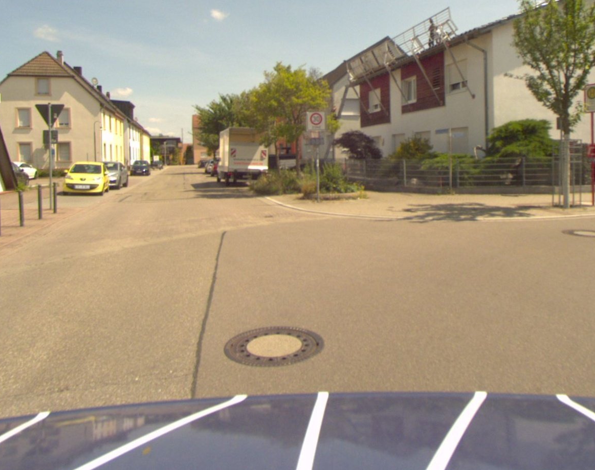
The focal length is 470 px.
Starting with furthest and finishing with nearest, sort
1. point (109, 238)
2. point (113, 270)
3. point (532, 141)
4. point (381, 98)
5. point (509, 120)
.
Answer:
point (381, 98) > point (509, 120) > point (532, 141) > point (109, 238) > point (113, 270)

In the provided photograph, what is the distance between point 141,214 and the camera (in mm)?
14242

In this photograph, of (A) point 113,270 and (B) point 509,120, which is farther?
(B) point 509,120

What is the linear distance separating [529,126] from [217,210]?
1146cm

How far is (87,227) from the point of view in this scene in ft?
38.4

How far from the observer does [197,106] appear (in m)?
50.4

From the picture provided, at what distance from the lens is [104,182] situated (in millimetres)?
20875

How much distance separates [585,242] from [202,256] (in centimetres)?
669

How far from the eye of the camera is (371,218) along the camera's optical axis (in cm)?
1180

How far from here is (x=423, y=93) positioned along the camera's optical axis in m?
22.1

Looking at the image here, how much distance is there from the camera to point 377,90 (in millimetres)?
27466

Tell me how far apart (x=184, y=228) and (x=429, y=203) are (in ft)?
24.4

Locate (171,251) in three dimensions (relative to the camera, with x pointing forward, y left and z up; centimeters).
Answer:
(830, 213, -23)

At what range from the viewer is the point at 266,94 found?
17.7 metres

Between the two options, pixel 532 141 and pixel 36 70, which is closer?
pixel 532 141

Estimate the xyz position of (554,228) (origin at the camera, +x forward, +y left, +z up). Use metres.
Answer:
(9.75, -5.52, 0.16)

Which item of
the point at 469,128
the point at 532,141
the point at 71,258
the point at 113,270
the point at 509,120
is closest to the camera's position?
the point at 113,270

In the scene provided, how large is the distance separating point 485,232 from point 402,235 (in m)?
1.73

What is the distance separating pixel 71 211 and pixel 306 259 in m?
11.0

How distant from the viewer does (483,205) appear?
13.6 meters

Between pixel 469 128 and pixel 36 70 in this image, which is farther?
pixel 36 70

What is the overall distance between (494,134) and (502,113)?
1.27 metres

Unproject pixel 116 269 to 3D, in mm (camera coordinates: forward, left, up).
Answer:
(7122, 2599, -459)
